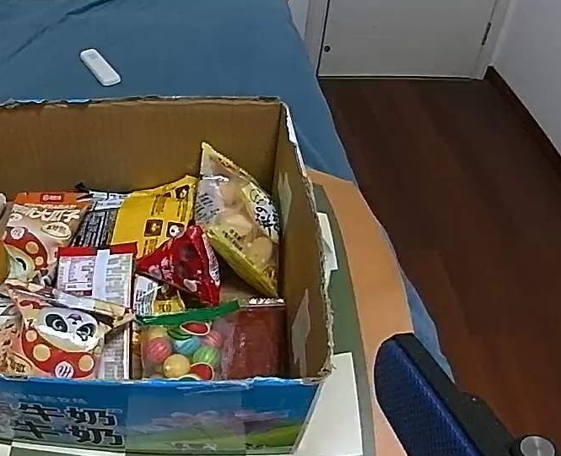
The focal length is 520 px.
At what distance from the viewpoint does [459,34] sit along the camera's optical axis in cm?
199.0

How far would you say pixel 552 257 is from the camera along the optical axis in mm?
1575

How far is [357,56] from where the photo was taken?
1989 millimetres

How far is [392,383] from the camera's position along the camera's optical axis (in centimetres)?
10.8

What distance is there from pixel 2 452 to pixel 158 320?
5.63 inches

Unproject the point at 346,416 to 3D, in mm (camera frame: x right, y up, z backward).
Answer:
(48, -125, -332)

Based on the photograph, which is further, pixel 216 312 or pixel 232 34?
pixel 232 34

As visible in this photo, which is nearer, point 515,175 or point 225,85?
point 225,85

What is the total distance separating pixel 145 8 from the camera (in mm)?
1353

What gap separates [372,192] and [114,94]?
870 millimetres

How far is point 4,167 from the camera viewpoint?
1.379 feet

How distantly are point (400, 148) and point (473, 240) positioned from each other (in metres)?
0.43

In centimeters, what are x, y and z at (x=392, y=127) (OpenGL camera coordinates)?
(41.8, 35.5, -185.6)

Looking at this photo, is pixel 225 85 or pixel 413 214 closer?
pixel 225 85

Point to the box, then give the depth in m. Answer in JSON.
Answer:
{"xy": [47, 130], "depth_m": 0.402}

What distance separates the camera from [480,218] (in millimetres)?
1635

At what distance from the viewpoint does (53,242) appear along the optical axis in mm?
374

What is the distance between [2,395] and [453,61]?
2219 millimetres
